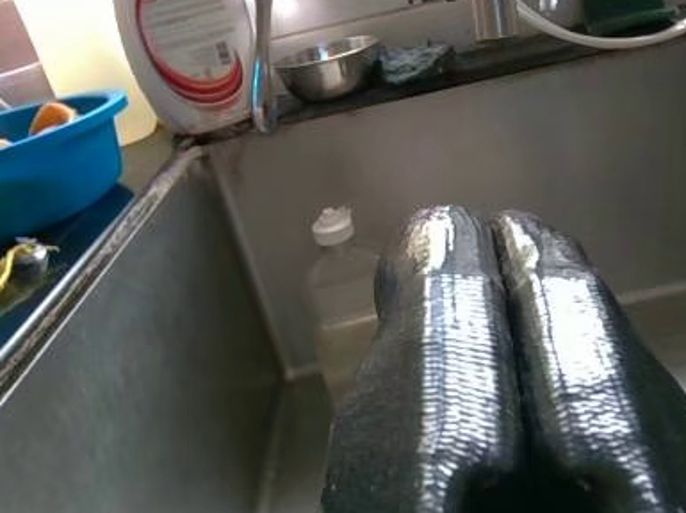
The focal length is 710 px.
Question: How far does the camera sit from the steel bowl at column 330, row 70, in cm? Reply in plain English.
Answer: The distance from the camera to the steel bowl at column 330, row 70 is 53 centimetres.

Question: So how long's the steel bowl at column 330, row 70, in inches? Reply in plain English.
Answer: Based on the photo, the length of the steel bowl at column 330, row 70 is estimated at 3 inches.

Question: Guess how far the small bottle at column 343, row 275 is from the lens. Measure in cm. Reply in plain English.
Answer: From where the picture was taken, the small bottle at column 343, row 275 is about 52 centimetres away.

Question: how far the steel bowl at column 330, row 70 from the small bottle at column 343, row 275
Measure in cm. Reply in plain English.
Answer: Straight-line distance, the steel bowl at column 330, row 70 to the small bottle at column 343, row 275: 15 centimetres.

